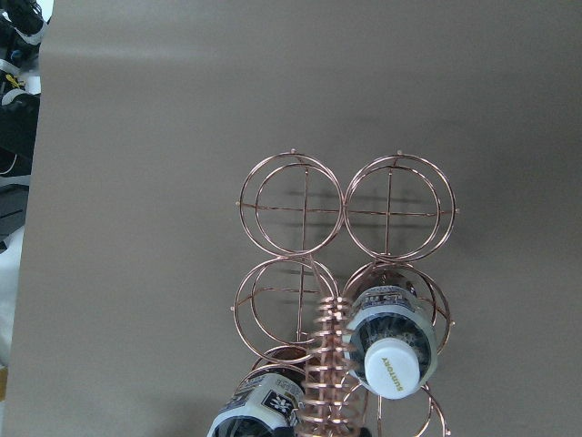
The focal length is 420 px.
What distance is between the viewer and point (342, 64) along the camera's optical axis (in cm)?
48.5

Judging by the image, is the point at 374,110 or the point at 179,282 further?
the point at 179,282

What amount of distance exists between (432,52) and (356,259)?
0.802 feet

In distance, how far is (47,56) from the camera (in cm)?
55.4

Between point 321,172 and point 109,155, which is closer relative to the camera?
point 321,172

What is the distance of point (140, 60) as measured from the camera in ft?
1.745

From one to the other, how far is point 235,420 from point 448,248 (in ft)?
0.913

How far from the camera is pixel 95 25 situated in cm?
54.6

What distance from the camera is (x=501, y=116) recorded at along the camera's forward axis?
0.450m

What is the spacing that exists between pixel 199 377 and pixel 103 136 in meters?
0.322

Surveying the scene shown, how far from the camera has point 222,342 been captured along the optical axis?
0.496 metres

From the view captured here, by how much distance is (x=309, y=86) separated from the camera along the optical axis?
0.491 m

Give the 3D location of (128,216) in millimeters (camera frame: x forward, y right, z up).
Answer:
(526, -202, 6)

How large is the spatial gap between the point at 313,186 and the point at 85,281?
31.1 cm

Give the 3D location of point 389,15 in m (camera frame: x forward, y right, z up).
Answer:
(0.477, 0.111, 0.231)

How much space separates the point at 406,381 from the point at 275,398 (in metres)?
0.114

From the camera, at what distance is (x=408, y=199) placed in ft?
1.523

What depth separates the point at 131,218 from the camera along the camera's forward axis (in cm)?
52.5

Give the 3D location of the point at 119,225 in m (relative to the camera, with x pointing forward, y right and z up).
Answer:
(0.527, -0.214, -0.005)

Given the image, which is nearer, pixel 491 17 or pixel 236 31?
pixel 491 17

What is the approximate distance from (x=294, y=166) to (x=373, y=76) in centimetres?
13.4
